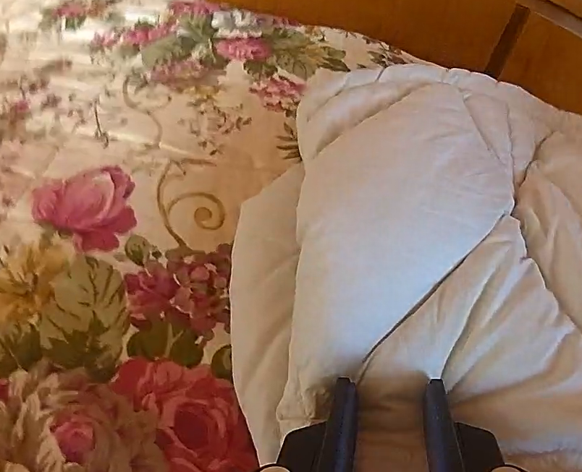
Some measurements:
Question: Please identify which of the point at (x=450, y=192) and the point at (x=180, y=62) is nearest the camera.
Answer: The point at (x=450, y=192)

Question: Given the point at (x=340, y=322) and the point at (x=53, y=173), return the one farther from the camera.
Answer: The point at (x=53, y=173)

Question: Along the viewing direction, how far away is the point at (x=384, y=337)?
Answer: 0.117 metres

Question: What's the distance from my viewpoint to the point at (x=249, y=183)?
Answer: 0.251 metres

